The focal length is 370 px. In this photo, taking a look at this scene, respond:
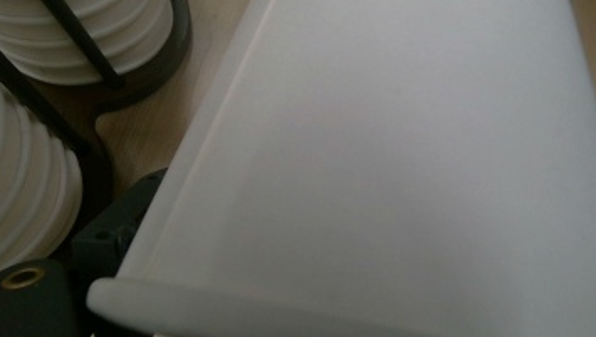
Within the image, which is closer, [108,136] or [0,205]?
[0,205]

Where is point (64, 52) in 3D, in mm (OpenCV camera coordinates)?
(-100, -50, 159)

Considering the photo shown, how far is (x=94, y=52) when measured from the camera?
0.158m

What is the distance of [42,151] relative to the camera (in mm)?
138

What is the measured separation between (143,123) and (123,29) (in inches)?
1.92

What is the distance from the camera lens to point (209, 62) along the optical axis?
211mm

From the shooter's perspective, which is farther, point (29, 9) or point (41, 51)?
point (41, 51)

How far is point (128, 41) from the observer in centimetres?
17.0

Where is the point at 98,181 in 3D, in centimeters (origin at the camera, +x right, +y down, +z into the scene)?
(-9.3, 0.6, 17.1)

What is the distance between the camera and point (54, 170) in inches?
5.72

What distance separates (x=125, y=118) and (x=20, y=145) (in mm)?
71

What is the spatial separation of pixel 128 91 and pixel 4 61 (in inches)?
2.87

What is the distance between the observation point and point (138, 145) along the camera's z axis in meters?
0.190

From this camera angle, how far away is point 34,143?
13.4 centimetres

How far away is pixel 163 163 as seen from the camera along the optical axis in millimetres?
188

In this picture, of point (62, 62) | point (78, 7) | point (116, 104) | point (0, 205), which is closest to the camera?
point (0, 205)

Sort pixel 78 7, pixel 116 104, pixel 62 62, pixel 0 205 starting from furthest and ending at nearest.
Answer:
pixel 116 104 > pixel 62 62 > pixel 78 7 > pixel 0 205

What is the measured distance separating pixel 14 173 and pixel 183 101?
94 mm

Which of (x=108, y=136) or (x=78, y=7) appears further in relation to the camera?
(x=108, y=136)

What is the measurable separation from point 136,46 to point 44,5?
0.045 metres

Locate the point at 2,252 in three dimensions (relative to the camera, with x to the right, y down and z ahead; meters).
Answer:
(-0.103, 0.029, 0.127)

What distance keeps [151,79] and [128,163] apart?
4.5 cm

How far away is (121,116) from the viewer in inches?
7.61
